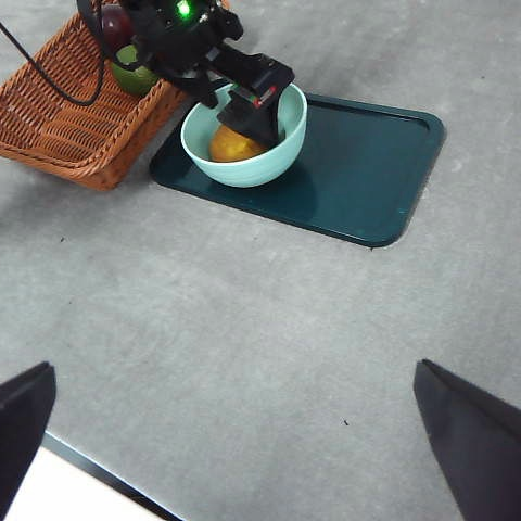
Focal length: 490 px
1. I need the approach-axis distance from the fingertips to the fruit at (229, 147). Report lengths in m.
0.359m.
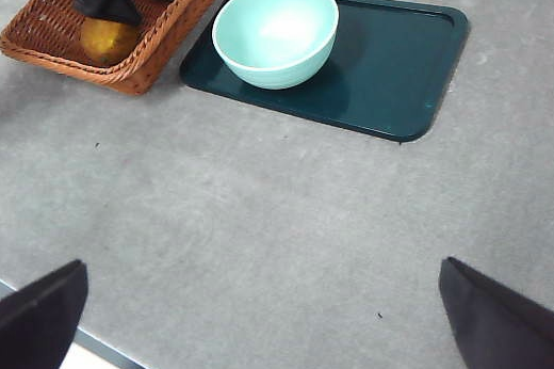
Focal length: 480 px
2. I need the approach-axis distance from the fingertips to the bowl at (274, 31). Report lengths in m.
0.414m.
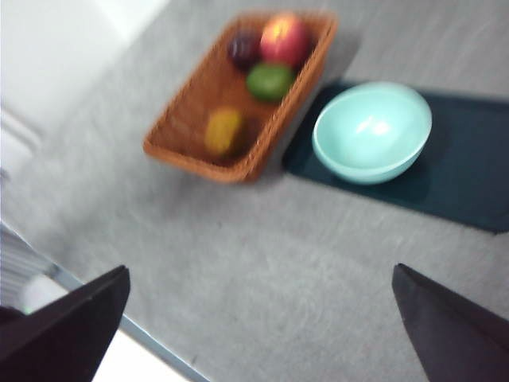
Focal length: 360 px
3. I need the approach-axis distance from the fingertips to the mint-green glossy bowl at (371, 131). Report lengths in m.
0.330m.
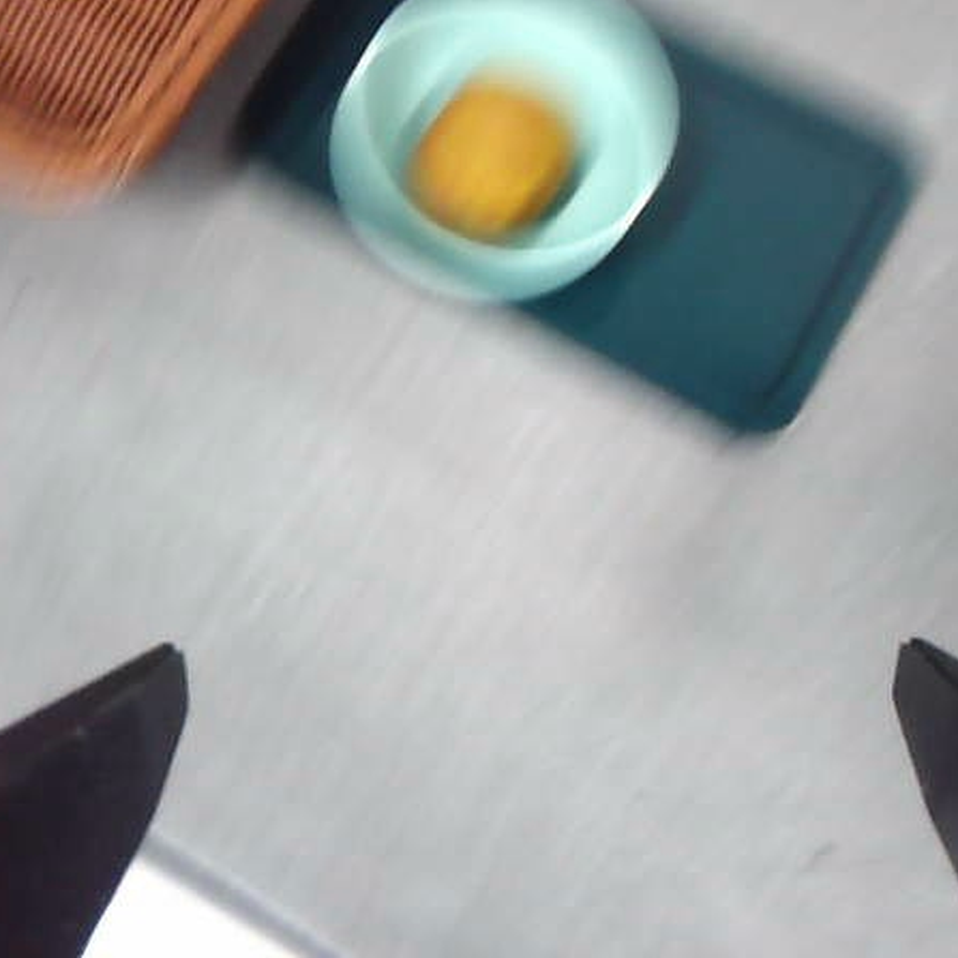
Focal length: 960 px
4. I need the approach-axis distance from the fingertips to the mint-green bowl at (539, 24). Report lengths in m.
0.315m.
